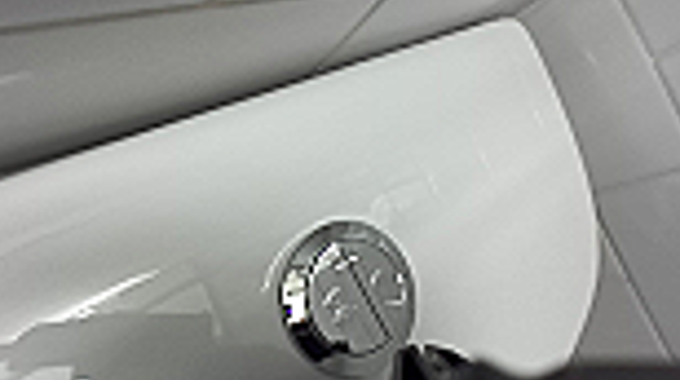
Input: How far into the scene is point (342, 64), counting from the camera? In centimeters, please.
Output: approximately 21.7 centimeters
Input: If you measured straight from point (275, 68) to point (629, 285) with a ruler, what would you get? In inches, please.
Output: approximately 13.2 inches
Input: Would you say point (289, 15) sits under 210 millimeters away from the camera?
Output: yes
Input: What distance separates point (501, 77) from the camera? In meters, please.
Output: approximately 0.254 meters
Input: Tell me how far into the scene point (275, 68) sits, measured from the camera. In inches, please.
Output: approximately 7.0 inches
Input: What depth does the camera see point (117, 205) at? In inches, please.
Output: approximately 5.2 inches
